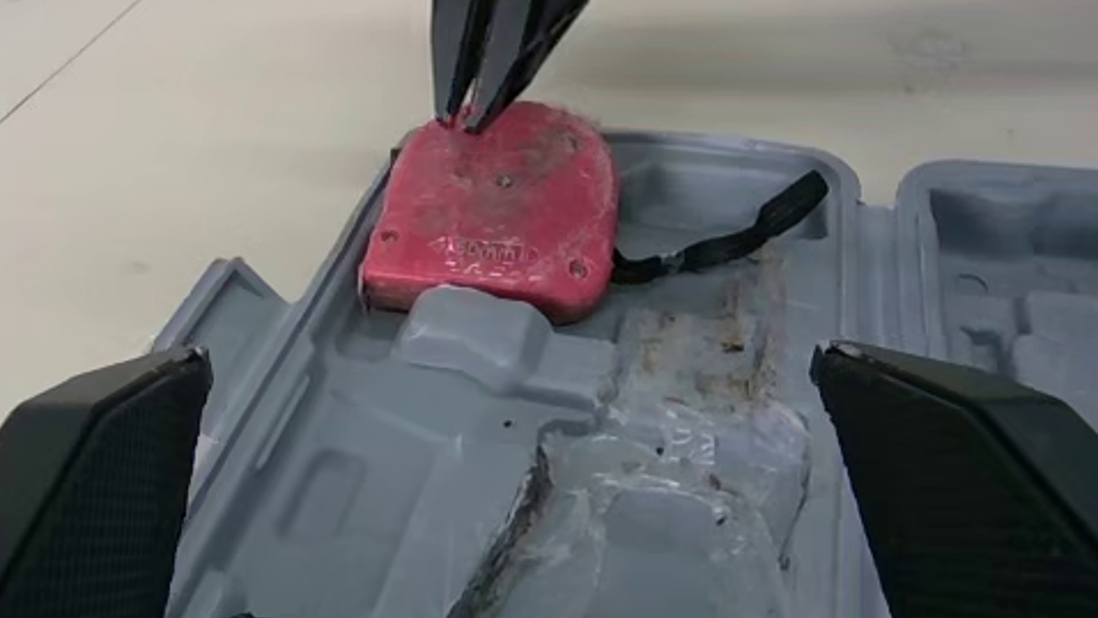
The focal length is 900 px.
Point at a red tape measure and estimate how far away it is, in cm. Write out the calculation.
Position in the image: (490, 217)
Edges: (384, 200), (618, 216)
Span in the image = √((618 - 384)² + (216 - 200)²) = 235 px
Real span ≈ 6.1 cm
Distance from the camera = focal length · real span / span in the image = 900 · 6.1 / 235 = 23.4 cm
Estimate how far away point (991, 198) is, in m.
0.214
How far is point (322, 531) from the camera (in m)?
0.186
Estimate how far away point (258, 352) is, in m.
0.214
